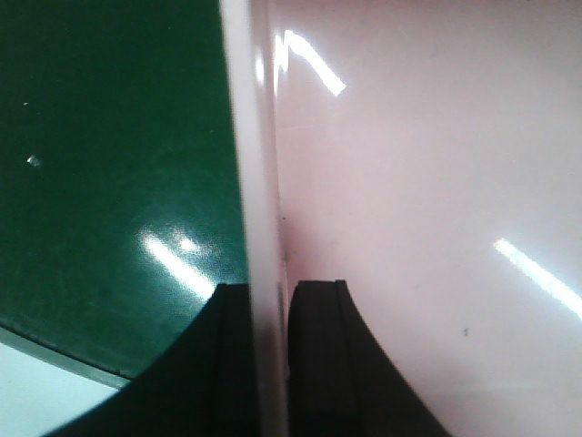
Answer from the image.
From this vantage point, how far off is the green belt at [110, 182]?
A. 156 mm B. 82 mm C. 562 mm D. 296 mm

D

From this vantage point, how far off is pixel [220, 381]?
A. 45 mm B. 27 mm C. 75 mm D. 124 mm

C

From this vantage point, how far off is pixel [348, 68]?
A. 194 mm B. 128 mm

A

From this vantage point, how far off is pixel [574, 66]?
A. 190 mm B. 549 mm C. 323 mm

A

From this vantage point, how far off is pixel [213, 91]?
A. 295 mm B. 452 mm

A

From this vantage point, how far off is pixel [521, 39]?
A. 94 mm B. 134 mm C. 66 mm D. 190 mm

D

